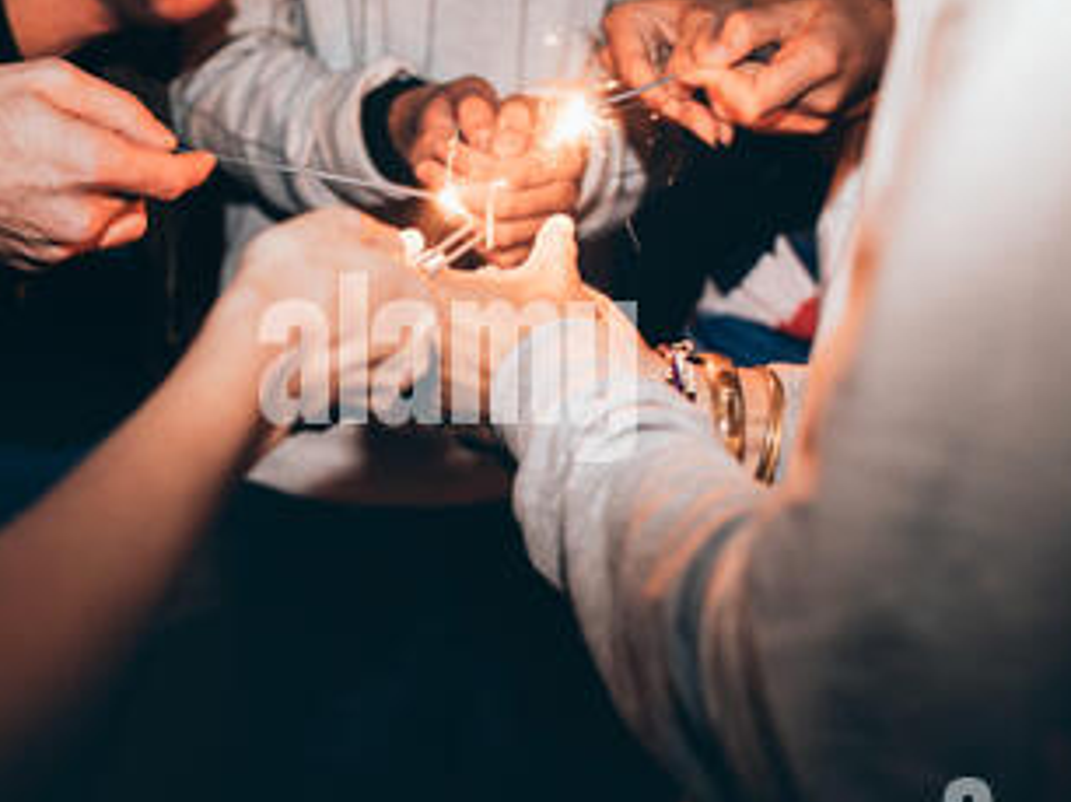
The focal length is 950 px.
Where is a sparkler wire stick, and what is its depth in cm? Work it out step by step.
Position in the image: (327, 176)
Opposite edges: (218, 155), (432, 197)
Size in pixels = sqrt((432 - 218)^2 + (197 - 155)^2) = 218 px
True size ≈ 11.0 cm
Depth = focal length * true size / size in pixels = 950 * 11.0 / 218 = 47.9 cm
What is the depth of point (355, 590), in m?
0.632
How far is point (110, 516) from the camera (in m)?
0.321
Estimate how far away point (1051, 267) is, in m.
0.180
